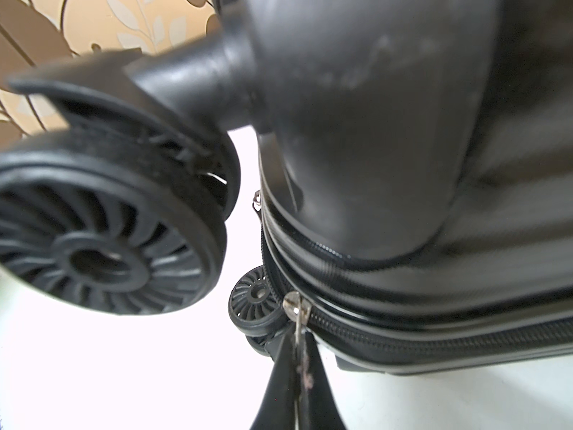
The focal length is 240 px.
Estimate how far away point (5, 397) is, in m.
0.22
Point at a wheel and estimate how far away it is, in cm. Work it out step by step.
Pixel: (258, 317)
Endpoints: (240, 280), (267, 335)
Size in the image = sqrt((267 - 240)**2 + (335 - 280)**2) = 61 px
Physical size ~ 4.9 cm
Depth = focal length * physical size / size in the image = 240 * 4.9 / 61 = 19.3 cm
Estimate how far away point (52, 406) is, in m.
0.20
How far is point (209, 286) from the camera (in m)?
0.08
